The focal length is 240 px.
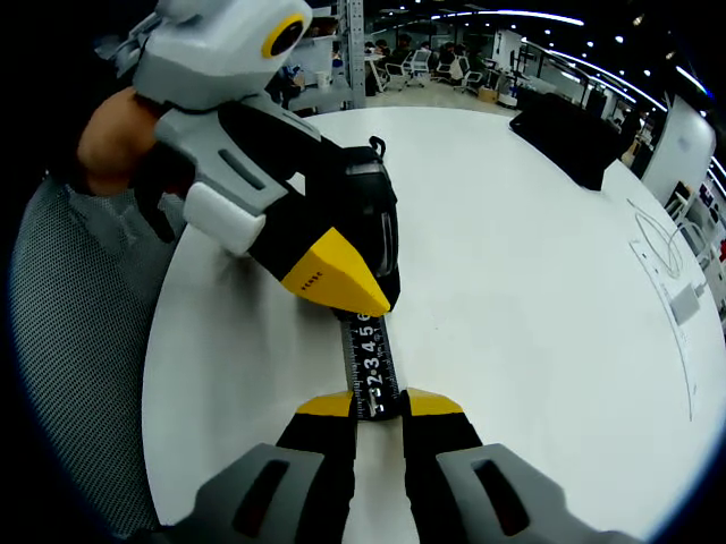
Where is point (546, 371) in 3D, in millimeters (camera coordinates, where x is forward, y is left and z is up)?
(122, -117, -62)

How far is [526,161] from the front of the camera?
28.6cm

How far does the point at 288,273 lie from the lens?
3.81 inches

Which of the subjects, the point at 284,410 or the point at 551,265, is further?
the point at 551,265

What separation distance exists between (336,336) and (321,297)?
0.162ft

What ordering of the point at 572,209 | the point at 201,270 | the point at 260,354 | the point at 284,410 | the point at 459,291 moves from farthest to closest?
the point at 572,209
the point at 201,270
the point at 459,291
the point at 260,354
the point at 284,410

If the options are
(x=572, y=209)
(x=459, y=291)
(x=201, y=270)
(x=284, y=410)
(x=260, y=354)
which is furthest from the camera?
(x=572, y=209)

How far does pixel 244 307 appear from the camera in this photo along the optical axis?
0.159 m

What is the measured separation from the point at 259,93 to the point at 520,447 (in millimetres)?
293

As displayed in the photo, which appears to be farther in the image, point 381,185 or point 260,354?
point 260,354

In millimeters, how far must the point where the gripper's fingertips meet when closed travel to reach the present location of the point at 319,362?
39

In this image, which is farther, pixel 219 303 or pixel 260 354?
pixel 219 303

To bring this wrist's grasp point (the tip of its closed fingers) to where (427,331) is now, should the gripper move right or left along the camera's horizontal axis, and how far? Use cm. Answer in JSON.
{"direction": "right", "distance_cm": 3.0}

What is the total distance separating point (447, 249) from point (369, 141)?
0.223m

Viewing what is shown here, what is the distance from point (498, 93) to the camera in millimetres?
2964

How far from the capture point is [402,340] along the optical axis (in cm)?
14.3

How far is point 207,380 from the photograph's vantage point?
126mm

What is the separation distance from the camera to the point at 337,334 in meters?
0.146

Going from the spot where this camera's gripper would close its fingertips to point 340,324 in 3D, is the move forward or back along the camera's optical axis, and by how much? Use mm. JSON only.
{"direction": "forward", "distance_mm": 22}

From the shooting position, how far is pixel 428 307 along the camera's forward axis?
0.508ft

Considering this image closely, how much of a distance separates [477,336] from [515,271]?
0.070 metres

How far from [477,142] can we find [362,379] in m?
0.373

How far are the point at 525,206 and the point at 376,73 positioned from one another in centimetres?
430.4

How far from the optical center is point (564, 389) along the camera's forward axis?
0.112 meters

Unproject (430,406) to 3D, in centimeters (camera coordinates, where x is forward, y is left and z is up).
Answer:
(8.5, -2.3, -5.1)

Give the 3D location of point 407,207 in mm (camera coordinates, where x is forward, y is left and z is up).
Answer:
(213, -33, 65)

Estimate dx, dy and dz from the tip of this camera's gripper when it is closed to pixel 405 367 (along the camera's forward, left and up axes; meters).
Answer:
(0.008, -0.015, 0.010)
